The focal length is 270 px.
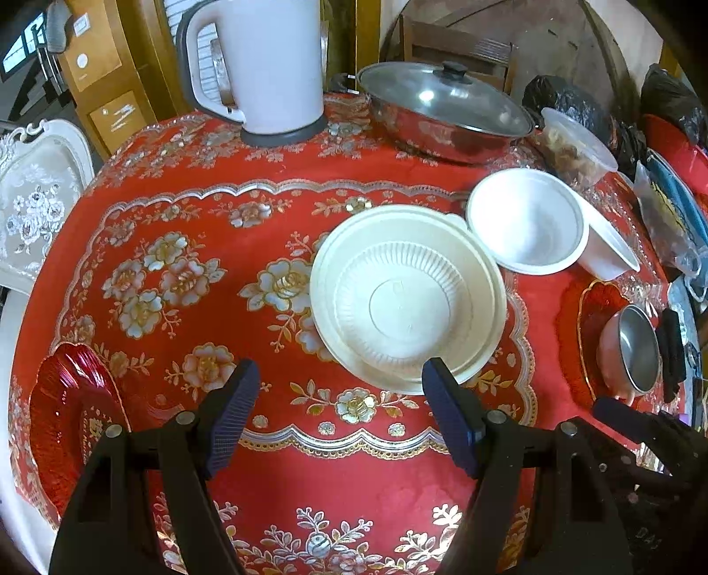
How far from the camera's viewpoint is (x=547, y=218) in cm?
23.0

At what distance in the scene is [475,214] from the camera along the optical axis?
9.58 inches

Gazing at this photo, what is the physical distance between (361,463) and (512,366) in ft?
0.493

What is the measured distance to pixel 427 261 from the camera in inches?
9.24

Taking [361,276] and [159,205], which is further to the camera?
[159,205]

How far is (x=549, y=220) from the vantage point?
0.227 m

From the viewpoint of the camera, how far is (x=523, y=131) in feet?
0.884

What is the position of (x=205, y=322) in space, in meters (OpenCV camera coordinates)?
(-0.120, 0.029, 0.222)

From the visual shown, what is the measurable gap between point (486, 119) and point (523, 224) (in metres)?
0.220

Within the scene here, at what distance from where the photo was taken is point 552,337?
0.208 meters

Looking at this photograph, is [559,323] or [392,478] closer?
[392,478]

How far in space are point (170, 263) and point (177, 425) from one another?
9.32 inches

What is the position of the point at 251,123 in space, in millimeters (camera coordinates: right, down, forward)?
(-126, -234, 319)

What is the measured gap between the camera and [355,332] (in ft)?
0.707

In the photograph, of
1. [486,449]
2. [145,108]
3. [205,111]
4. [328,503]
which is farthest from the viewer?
[145,108]

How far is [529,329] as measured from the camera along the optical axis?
0.213 metres

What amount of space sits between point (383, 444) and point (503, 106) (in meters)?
0.498

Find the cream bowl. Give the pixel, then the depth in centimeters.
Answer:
(406, 296), 23.0 centimeters

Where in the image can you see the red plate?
(71, 424)
